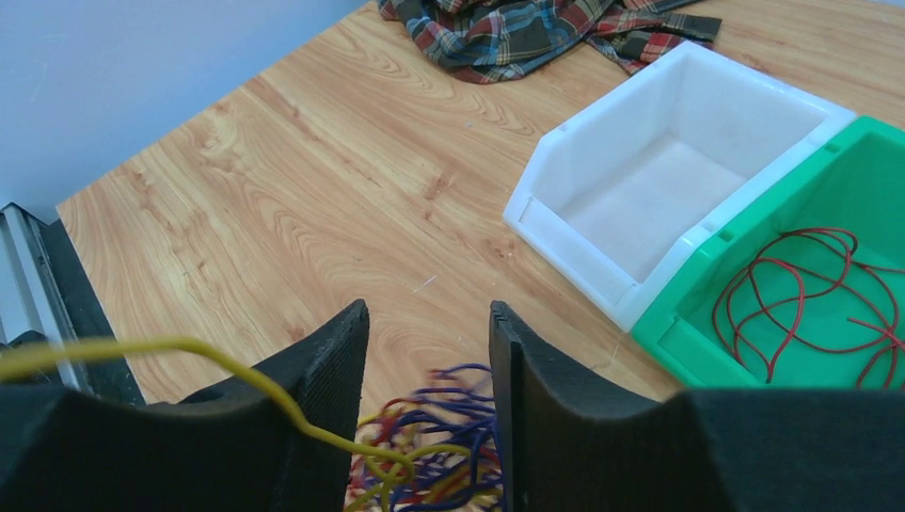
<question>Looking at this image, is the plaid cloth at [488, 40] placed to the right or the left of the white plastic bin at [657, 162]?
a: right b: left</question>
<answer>b: left</answer>
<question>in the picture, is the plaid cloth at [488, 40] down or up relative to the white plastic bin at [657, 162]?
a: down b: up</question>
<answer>b: up</answer>
